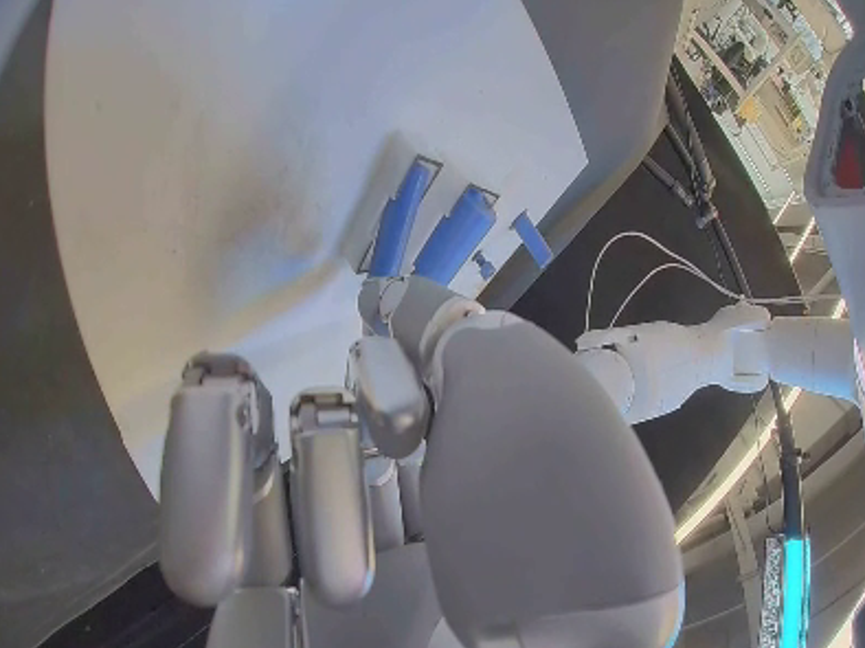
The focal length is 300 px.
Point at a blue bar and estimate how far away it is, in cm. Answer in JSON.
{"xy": [473, 216], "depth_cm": 14.1}
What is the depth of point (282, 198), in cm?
8.9
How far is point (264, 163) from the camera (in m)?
0.074
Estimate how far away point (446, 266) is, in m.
0.157
